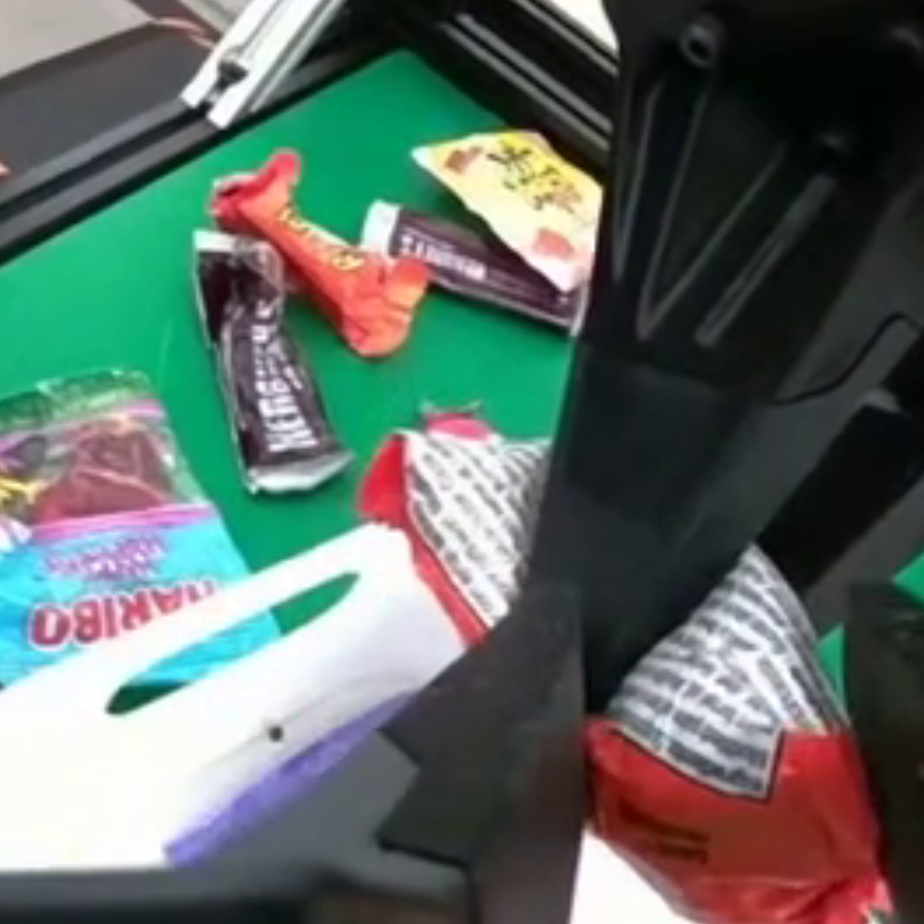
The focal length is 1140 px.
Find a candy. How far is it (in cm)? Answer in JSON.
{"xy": [365, 288], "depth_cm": 35.9}
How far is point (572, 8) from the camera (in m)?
0.511
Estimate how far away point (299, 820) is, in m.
0.063
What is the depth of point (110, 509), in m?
0.280
